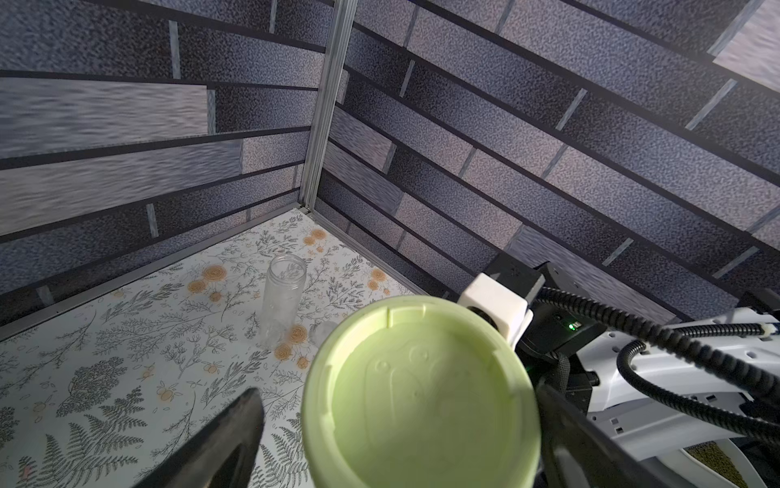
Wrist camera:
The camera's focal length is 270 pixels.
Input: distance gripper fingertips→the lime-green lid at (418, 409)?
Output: Something like 0.9 centimeters.
